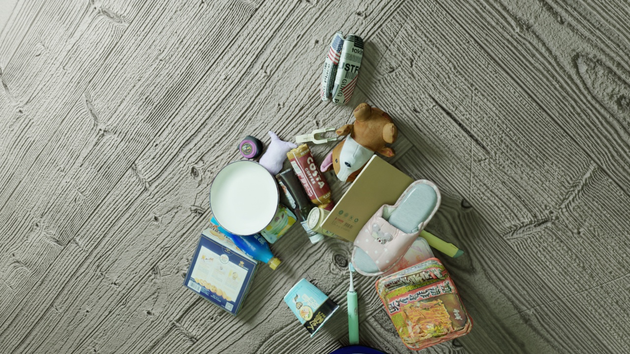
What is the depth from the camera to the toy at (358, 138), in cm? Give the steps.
Edge pixels: (381, 109), (345, 182)
Physical size across the view ≈ 18.7 cm
Apparent size = √((381 - 345)² + (182 - 109)²) = 81 px
Focal length ≈ 450 px
Distance = focal length × physical size / apparent size = 450 × 18.7 / 81 = 103.9 cm
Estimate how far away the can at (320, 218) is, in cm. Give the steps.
Edge pixels: (307, 226), (345, 239)
Physical size across the view ≈ 9.6 cm
Apparent size = √((345 - 307)² + (239 - 226)²) = 40 px
Distance = focal length × physical size / apparent size = 450 × 9.6 / 40 = 108.0 cm
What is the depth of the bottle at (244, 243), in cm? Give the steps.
Edge pixels: (212, 218), (281, 262)
Physical size across the view ≈ 21.8 cm
Apparent size = √((281 - 212)² + (262 - 218)²) = 82 px
Distance = focal length × physical size / apparent size = 450 × 21.8 / 82 = 119.6 cm
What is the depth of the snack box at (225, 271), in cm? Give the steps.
Edge pixels: (193, 255), (249, 287)
Physical size across the view ≈ 17.8 cm
Apparent size = √((249 - 193)² + (287 - 255)²) = 64 px
Distance = focal length × physical size / apparent size = 450 × 17.8 / 64 = 125.2 cm
